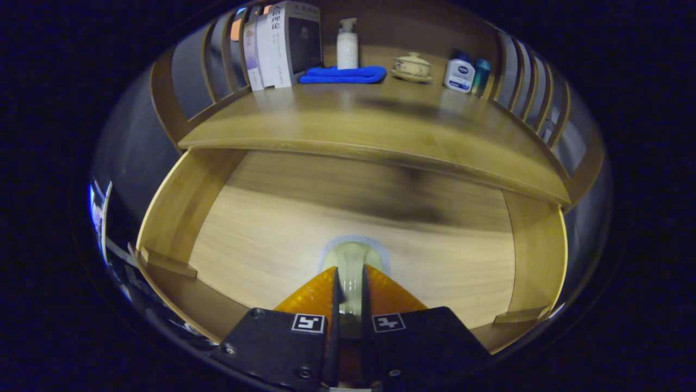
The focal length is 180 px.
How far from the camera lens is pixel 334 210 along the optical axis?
0.213 meters

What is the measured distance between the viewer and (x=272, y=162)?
10.61 inches

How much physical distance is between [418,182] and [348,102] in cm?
15.3

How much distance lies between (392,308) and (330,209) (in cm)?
15.5

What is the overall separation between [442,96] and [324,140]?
0.239 meters

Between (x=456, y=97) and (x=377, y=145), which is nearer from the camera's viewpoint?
(x=377, y=145)

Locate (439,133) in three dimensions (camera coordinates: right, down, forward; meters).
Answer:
(0.071, -0.062, 0.122)

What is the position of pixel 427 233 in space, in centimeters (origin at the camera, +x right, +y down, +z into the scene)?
(8.8, 4.8, 18.9)

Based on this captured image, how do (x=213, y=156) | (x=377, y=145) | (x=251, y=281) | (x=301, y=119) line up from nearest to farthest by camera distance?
(x=377, y=145), (x=301, y=119), (x=251, y=281), (x=213, y=156)

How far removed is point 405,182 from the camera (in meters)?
0.233

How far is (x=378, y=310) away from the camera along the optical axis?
76 millimetres

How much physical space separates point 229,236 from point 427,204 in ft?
0.908

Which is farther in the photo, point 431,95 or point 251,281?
point 431,95

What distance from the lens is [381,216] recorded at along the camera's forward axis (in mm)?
206

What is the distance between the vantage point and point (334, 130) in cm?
12.0

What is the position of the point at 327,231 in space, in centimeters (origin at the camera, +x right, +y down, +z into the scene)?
(-2.9, 4.3, 19.7)

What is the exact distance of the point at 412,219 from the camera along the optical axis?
202 millimetres

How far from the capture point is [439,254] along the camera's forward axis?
0.571 feet

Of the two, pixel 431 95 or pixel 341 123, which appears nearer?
pixel 341 123

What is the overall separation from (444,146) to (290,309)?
0.159 meters

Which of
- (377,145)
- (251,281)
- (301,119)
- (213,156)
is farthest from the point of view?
(213,156)

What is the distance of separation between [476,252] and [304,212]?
227mm

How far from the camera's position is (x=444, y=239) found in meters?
0.183
